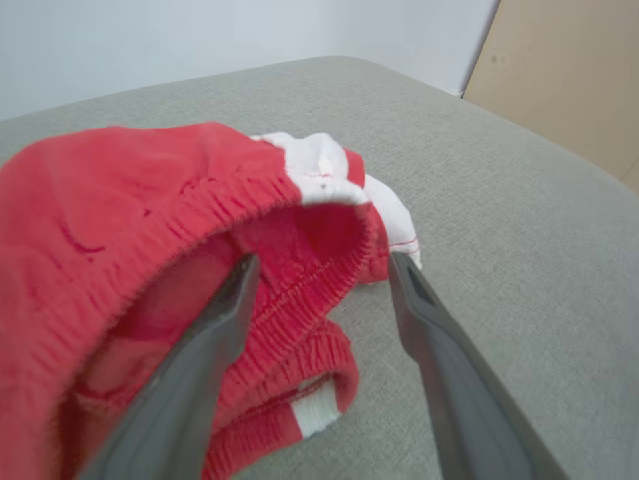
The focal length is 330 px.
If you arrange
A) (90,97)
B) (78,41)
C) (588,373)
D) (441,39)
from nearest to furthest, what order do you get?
(588,373), (78,41), (90,97), (441,39)

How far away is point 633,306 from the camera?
0.21 meters

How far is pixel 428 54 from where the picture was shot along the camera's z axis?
919mm

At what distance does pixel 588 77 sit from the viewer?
0.93m

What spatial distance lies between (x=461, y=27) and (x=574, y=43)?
0.33 meters

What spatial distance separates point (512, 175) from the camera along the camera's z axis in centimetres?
30.1

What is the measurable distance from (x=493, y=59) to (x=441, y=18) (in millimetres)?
331

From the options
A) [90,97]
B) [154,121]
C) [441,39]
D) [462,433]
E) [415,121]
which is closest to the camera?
[462,433]

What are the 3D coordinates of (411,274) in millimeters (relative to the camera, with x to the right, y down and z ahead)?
(28, 10, 96)

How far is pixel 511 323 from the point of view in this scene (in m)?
0.18

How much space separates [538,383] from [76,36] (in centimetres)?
57.0

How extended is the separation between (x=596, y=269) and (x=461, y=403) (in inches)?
9.59

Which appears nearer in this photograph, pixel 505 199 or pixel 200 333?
pixel 200 333

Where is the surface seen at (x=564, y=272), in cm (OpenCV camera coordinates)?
(17.0, 2.2, 22.0)

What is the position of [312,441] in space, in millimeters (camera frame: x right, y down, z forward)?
(-2, 78, 121)

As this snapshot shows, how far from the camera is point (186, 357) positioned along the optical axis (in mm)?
68

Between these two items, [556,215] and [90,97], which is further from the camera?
[90,97]

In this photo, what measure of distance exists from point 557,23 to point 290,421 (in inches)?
50.24

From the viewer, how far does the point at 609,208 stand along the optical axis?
300 mm

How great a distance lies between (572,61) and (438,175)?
1.04 m

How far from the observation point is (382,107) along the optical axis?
0.36 meters

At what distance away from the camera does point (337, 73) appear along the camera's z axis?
1.413ft

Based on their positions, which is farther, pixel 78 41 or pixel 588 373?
pixel 78 41
